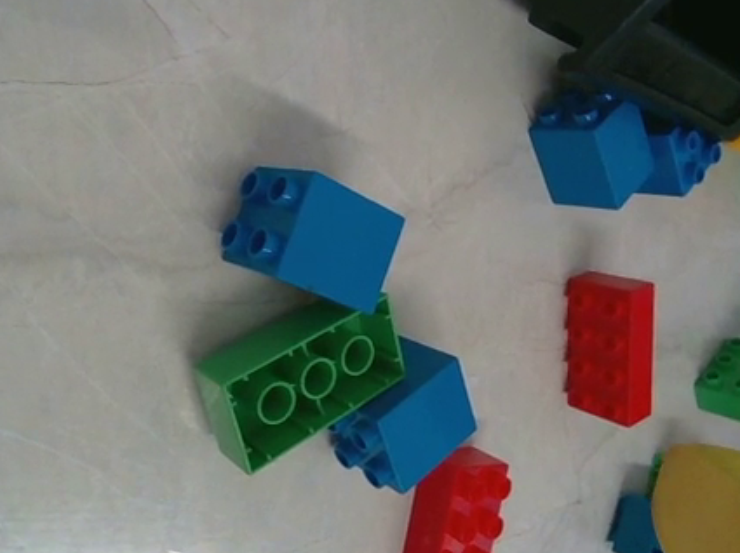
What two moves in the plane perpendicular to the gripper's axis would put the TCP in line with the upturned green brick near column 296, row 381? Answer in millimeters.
left by 4 mm / down by 63 mm
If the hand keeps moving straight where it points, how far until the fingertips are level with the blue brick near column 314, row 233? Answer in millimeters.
approx. 103 mm
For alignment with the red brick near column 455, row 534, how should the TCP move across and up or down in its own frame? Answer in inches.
right by 2 in / down by 6 in
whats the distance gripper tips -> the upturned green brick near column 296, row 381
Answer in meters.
approx. 0.12 m
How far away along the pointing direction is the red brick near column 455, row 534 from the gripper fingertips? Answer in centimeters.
approx. 11 cm
